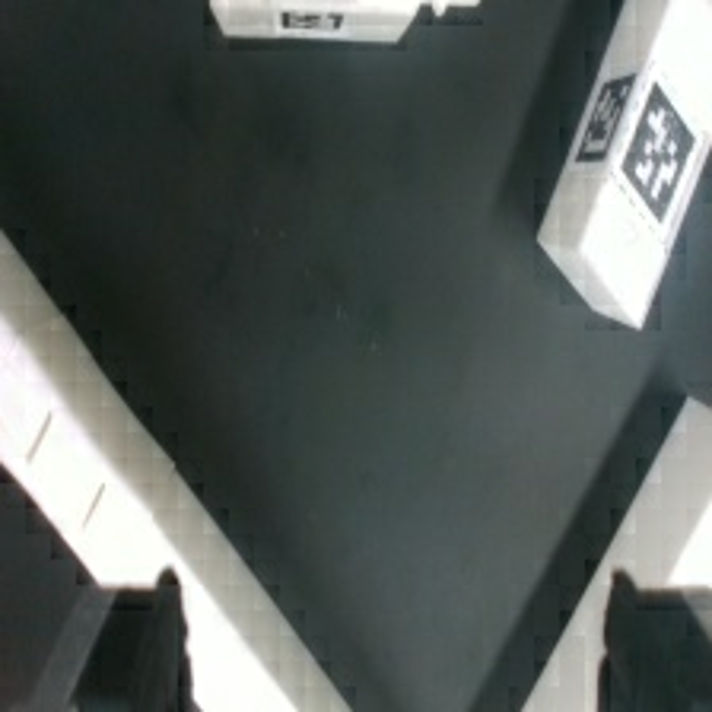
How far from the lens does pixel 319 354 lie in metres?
0.191

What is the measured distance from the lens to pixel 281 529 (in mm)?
193

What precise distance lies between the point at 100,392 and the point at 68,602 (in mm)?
51

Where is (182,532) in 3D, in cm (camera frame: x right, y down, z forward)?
(-6.1, 3.5, 17.2)

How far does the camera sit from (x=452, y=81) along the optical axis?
19.0cm

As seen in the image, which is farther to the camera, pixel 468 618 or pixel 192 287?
pixel 468 618

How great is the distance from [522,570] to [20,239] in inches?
7.99

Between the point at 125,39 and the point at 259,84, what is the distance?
45 millimetres

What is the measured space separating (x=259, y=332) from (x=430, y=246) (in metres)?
0.068

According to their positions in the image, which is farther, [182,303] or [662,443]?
[662,443]

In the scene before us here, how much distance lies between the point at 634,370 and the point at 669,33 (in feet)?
0.253

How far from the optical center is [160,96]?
17.6 centimetres

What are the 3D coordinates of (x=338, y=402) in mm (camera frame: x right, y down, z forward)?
(-9, 11, 193)

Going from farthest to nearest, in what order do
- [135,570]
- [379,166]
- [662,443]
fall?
1. [662,443]
2. [379,166]
3. [135,570]

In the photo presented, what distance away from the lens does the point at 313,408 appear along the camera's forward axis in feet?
0.631

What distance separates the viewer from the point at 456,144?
0.631ft

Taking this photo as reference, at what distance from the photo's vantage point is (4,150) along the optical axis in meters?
0.171

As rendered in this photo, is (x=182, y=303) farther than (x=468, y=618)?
No

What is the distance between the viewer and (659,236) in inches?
6.90

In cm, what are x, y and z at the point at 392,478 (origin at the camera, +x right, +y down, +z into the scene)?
(1.2, 2.8, 19.8)

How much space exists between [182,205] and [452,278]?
102 mm

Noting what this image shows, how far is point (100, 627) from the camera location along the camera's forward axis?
72mm

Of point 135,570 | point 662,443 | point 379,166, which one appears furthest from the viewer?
point 662,443
